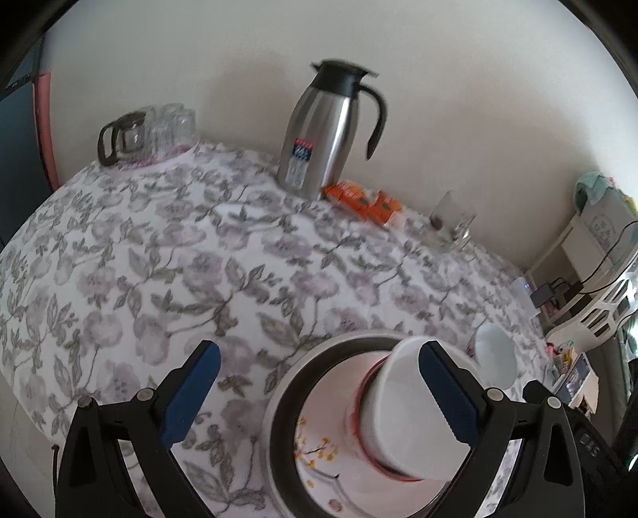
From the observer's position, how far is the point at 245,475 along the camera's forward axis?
0.170 metres

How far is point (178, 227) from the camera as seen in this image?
33.2cm

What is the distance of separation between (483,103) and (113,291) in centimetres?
76.9

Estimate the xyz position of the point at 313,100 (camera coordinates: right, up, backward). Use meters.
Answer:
(-0.007, 0.291, -0.335)

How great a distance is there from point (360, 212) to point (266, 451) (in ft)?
1.340

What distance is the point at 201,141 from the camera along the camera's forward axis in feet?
1.718

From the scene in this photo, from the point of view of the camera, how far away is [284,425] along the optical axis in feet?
0.545

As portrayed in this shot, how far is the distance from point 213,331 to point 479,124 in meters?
0.653

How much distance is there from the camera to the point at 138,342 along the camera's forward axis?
0.217m

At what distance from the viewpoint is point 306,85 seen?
16.76 inches

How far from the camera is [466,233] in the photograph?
402 mm

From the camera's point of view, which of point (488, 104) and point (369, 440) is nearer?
point (369, 440)

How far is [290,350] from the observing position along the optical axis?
272 millimetres

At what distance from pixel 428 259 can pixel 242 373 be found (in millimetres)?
388

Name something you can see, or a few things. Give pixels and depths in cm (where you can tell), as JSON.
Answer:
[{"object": "red band", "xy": [357, 425]}, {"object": "flowered plate", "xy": [319, 446], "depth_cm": 17.9}, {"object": "worktop", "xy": [160, 259], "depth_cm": 29.0}, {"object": "wider dark-rimmed plate", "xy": [287, 383], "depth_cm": 18.9}]

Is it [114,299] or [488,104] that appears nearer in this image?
[114,299]

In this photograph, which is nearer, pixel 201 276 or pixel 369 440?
pixel 369 440

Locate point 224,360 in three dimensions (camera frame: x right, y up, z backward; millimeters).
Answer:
(-102, -94, -243)
